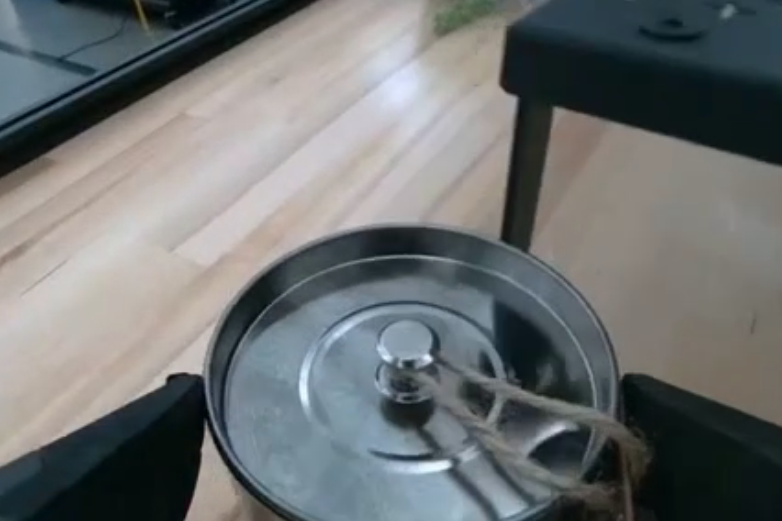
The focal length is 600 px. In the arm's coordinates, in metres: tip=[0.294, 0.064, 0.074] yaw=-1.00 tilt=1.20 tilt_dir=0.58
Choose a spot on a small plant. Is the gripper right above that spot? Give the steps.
Small plant: at (476, 6)
Spot straight below the gripper: (419, 406)
Error right in the image ≈ 0.074 m
Error up in the image ≈ 0.436 m
Image right, in the arm's axes = (cos(yaw), sin(yaw)) = (cos(-1.00), sin(-1.00)) = (0.540, -0.841)
Image up, in the arm's axes = (-sin(yaw), cos(yaw)) = (0.841, 0.540)
Move = error right × image right + error up × image up = 0.074 × (0.540, -0.841) + 0.436 × (0.841, 0.540) = (0.407, 0.173) m
New position = tip + move = (0.294, 0.064) + (0.407, 0.173) = (0.701, 0.237) m
Length of the move = √(0.407² + 0.173²) = 0.442 m
Lined up (within 0.02 m)? 0.442 ≥ 0.02, so no
